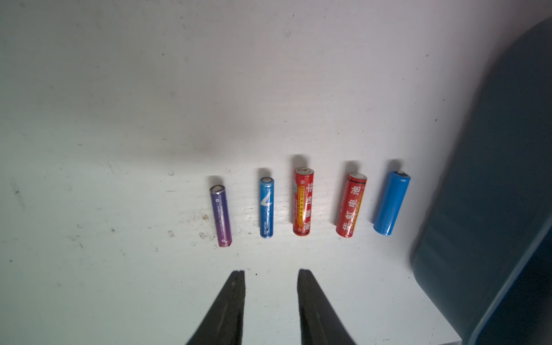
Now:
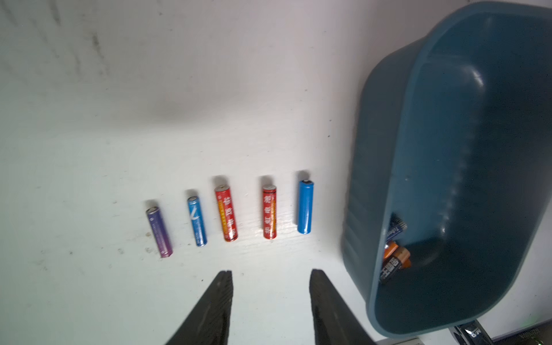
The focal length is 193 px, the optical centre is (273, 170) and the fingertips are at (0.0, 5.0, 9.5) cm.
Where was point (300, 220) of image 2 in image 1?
[379, 219]
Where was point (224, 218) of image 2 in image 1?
[302, 208]
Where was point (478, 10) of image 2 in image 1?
out of view
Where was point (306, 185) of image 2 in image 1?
[402, 178]
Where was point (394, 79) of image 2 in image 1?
out of view
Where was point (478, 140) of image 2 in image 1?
out of view
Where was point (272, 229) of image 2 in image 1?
[351, 226]
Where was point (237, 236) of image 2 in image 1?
[309, 230]
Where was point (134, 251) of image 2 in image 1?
[186, 235]
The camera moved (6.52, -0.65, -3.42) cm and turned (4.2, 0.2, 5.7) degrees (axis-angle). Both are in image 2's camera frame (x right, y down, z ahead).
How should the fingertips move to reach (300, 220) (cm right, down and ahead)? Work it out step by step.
Match in image 1: (379, 219)
Lens distortion: small
Without the rotation = (379, 219) rotated by (-4.2, -0.2, -5.7) degrees = (385, 223)
Shift in x = 385 - 300 = 85 px
Pixels from centre = 385 - 273 = 112 px
Depth = (focal length * move right - pixels from centre * move ahead) / shift = (193 * 6.52 - 112 * (-3.42)) / 85 = (1258.36 - (-383.04)) / 85 = 1641.4 / 85 = 19.3 cm
Right of the camera ~ 2.6 cm
Down from the camera ~ 4.7 cm
From the fingertips = (right, down, depth) - fingertips = (2.6, 4.7, 19.3) - (0.0, 5.0, 9.5) = (2.6, -0.3, 9.8) cm
Between the fingers? no
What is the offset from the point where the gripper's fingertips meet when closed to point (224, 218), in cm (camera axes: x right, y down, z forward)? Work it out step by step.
Match in image 1: (302, 208)
Lens distortion: small
Without the rotation = (302, 208) rotated by (-4.2, -0.2, -5.7) degrees = (306, 220)
Shift in x = 306 - 224 = 82 px
Pixels from centre = 306 - 273 = 33 px
Depth = (focal length * move right - pixels from centre * move ahead) / shift = (193 * 6.52 - 33 * (-3.42)) / 82 = (1258.36 - (-112.86)) / 82 = 1371.22 / 82 = 16.7 cm
Right of the camera ~ -4.2 cm
Down from the camera ~ 3.9 cm
From the fingertips = (right, down, depth) - fingertips = (-4.2, 3.9, 16.7) - (0.0, 5.0, 9.5) = (-4.2, -1.1, 7.2) cm
Between the fingers? no
